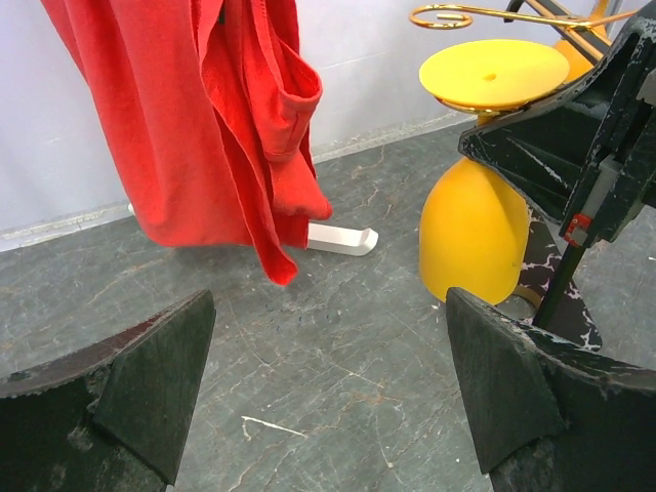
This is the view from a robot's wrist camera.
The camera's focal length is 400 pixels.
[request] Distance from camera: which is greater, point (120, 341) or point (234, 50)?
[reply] point (234, 50)
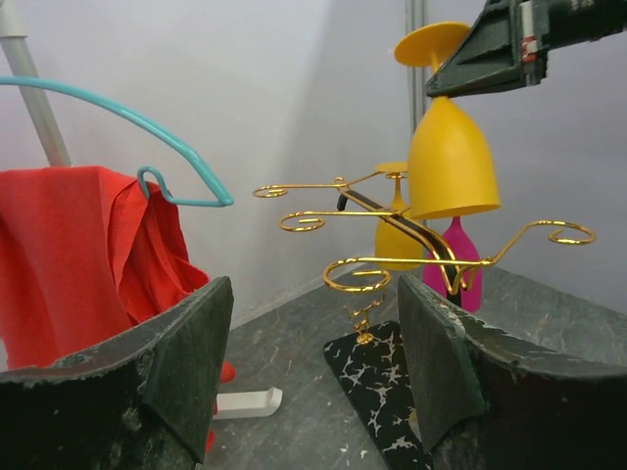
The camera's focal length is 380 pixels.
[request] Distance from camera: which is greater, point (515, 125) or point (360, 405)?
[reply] point (515, 125)
